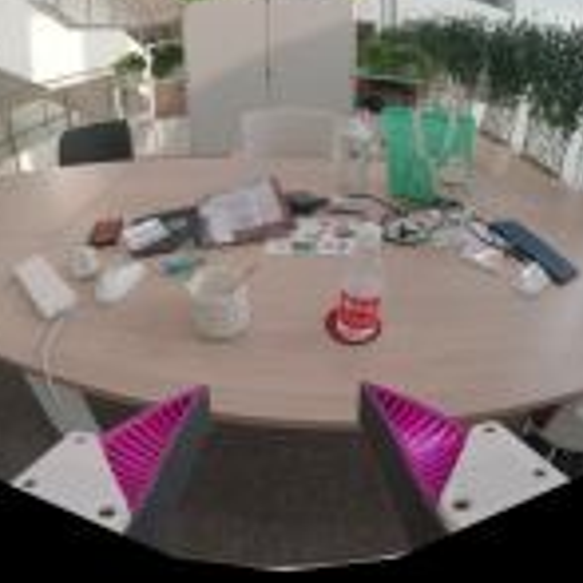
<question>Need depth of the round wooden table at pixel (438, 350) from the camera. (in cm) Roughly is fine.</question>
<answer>Looks like 48 cm.</answer>
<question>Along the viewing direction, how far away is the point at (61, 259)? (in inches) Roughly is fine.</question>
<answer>The camera is 26 in from the point at (61, 259).</answer>
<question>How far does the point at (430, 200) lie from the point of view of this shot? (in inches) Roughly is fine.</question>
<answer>Roughly 34 in from the viewpoint.</answer>
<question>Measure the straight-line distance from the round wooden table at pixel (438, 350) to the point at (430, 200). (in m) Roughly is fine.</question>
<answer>Just about 0.54 m.</answer>
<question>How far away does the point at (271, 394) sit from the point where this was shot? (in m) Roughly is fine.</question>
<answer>Somewhere near 0.43 m.</answer>
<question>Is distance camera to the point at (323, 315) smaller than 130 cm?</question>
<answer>Yep</answer>
